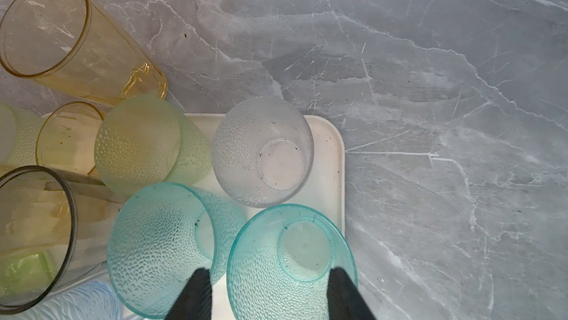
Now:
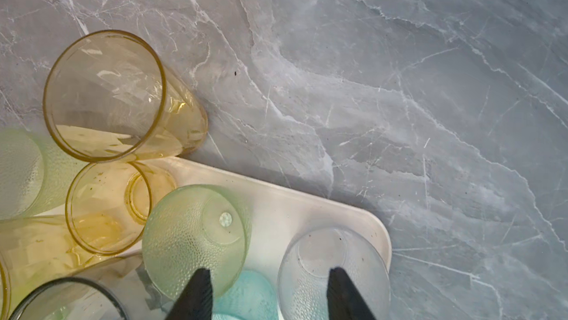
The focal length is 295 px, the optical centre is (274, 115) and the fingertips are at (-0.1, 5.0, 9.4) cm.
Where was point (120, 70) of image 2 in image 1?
[56, 12]
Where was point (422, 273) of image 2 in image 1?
[381, 163]
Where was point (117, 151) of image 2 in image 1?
[43, 69]
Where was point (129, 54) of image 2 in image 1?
out of view
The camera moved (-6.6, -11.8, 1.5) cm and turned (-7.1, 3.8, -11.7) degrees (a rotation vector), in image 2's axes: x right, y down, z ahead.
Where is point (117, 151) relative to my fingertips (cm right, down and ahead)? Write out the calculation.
Same point in image 1: (43, 69)
Lens distortion: small
Without the rotation = (43, 69) rotated by (7.1, -3.8, 11.7) degrees = (19, -26)
Parallax in y = -26 - 151 = -177 px
Pixels from centre = -26 - 115 = -141 px
Depth = (focal length * move down - pixels from centre * move ahead) / parallax = (295 * (-11.8) - (-141) * 1.5) / (-177) = (-3481 - (-211.5)) / (-177) = -3269.5 / (-177) = 18.5 cm
Right of the camera = (x - centre x) * depth / focal length = (117 - 274) * 18.5 / 295 = -9.8 cm
Down from the camera = (y - centre y) * depth / focal length = (151 - 115) * 18.5 / 295 = 2.3 cm
Offset = (right, down, depth) - fingertips = (-9.8, 2.3, 18.5) - (-0.1, 5.0, 9.4) = (-9.7, -2.7, 9.1) cm
Is that point where the fingertips would close? no
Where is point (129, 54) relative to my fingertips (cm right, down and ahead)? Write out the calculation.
Same point in image 1: out of view, so can't triangulate
Depth by eye ~ 20.5 cm
Right of the camera ~ -10.1 cm
Down from the camera ~ -3.9 cm
Offset = (right, down, depth) - fingertips = (-10.1, -3.9, 20.5) - (-0.1, 5.0, 9.4) = (-10.0, -8.9, 11.1) cm
Is that point where the fingertips would close? no
